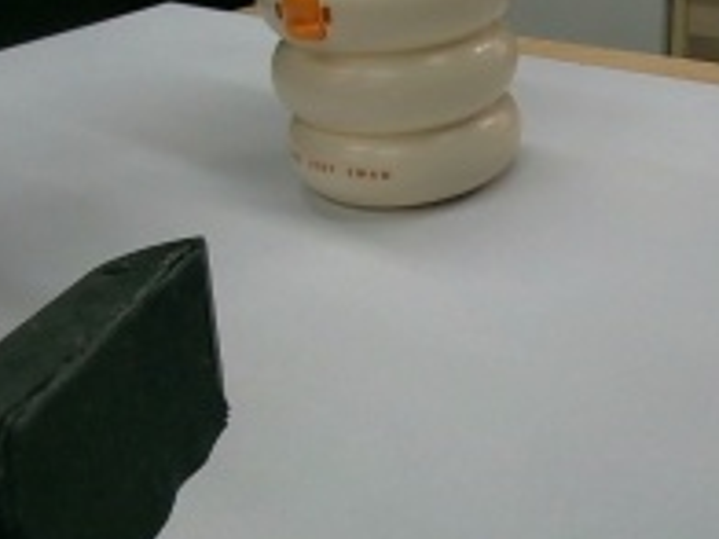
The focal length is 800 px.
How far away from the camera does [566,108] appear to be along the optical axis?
0.405 meters

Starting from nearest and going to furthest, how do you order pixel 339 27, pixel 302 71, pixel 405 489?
1. pixel 405 489
2. pixel 339 27
3. pixel 302 71

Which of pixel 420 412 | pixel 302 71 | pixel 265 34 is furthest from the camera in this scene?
pixel 265 34

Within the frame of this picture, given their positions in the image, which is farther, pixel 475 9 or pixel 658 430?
pixel 475 9

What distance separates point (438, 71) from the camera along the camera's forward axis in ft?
0.978

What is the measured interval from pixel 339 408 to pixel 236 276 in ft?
0.293

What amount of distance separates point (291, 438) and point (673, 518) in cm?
10.2

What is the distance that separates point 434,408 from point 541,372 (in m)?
0.034

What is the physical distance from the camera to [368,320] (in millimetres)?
267

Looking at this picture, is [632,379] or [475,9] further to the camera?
[475,9]

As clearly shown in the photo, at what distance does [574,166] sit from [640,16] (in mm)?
1274

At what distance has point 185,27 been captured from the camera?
0.633 metres

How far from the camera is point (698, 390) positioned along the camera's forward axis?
21.3cm

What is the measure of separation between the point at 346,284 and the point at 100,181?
0.536ft

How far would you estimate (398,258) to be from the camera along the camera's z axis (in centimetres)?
29.8

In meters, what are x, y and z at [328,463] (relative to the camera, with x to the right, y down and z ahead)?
(-0.007, 0.050, 0.216)

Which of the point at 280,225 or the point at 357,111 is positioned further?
the point at 280,225

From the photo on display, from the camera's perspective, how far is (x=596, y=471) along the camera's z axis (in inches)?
7.73

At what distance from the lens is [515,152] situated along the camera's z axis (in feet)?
1.109

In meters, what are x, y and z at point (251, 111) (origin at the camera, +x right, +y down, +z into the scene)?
(-0.058, -0.088, 0.455)

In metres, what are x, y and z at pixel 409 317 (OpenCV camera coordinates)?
(0.017, 0.015, 0.265)

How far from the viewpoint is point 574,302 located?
0.847ft

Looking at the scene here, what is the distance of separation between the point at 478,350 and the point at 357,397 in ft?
0.131
